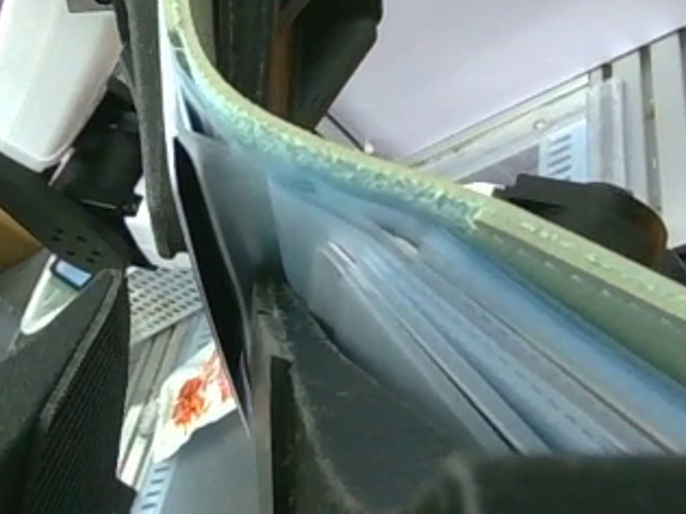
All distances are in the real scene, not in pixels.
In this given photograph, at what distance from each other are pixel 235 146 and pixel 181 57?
0.054 ft

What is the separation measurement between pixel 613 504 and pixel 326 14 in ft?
0.567

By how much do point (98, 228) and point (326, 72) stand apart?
1.040ft

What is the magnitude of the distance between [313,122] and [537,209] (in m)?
0.260

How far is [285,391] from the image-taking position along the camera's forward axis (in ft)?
0.327

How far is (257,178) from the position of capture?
0.124 meters

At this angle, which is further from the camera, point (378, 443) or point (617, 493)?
point (378, 443)

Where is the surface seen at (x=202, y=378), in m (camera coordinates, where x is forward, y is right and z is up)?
(0.822, -0.124, -0.105)

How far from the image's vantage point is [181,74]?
0.128 metres

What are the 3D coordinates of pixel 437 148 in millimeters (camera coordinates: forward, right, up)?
(814, 79, 94)

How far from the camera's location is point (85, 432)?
102 millimetres

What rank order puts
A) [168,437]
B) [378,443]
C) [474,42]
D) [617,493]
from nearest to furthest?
[617,493] < [378,443] < [474,42] < [168,437]

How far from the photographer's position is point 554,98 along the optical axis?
0.742 meters

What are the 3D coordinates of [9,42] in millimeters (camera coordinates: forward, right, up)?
(397, -149, 96)

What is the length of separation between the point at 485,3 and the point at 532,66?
2.72 inches

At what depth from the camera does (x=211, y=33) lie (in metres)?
0.148

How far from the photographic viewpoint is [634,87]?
2.253ft

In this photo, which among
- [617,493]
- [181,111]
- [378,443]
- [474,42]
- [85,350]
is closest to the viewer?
[617,493]

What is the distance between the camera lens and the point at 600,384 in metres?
0.119

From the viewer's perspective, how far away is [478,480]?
1.39 inches

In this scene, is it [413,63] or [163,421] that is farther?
[163,421]

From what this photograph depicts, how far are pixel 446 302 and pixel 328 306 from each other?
1.8 centimetres

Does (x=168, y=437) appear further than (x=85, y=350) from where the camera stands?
Yes
